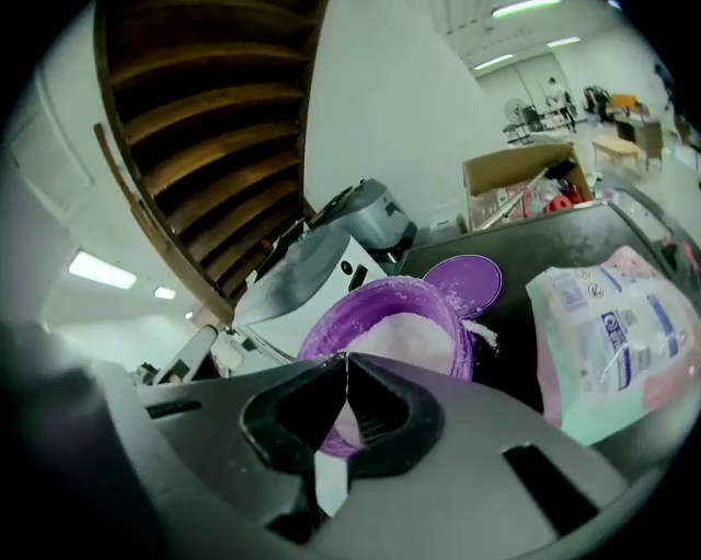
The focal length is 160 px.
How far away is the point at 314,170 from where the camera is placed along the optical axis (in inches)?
53.83

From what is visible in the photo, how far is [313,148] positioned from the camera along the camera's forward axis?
119.9 cm

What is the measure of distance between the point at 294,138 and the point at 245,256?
1198 millimetres

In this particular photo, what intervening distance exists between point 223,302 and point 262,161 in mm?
1187

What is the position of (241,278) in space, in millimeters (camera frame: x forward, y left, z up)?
(1454, 1060, -44)

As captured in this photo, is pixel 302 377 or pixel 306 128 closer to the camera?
pixel 302 377

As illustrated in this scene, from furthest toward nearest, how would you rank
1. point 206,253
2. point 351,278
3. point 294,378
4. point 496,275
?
point 206,253, point 351,278, point 496,275, point 294,378

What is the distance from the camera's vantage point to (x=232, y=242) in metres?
1.252

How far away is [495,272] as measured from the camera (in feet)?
0.804

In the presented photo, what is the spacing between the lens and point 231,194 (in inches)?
35.90

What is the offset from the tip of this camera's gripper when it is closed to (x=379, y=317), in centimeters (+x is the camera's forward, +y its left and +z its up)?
(10.2, -4.6, -0.4)

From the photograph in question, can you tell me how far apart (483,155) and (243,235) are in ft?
5.702

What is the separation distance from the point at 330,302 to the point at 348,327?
0.871ft

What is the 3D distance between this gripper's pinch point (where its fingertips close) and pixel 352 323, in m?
0.106

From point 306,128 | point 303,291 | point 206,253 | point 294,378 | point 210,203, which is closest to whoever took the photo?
point 294,378

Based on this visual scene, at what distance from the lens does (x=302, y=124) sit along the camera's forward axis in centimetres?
103.2

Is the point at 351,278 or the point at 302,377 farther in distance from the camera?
the point at 351,278

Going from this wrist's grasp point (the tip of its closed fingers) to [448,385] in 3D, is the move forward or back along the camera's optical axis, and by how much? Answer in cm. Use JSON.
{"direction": "back", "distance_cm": 4.5}

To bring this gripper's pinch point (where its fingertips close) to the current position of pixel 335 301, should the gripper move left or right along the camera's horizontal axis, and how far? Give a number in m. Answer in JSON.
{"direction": "left", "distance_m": 0.034}

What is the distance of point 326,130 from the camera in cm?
105.4

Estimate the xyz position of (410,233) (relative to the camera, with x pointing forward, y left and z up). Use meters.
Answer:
(1.126, -0.433, 0.290)

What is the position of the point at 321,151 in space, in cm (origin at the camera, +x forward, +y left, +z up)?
(120.4, 23.9, 104.1)

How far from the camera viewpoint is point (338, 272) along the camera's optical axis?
51.9 cm

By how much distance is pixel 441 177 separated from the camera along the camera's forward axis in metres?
1.055

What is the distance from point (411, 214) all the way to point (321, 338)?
1455mm

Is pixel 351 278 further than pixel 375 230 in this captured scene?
No

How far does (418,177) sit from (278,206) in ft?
4.437
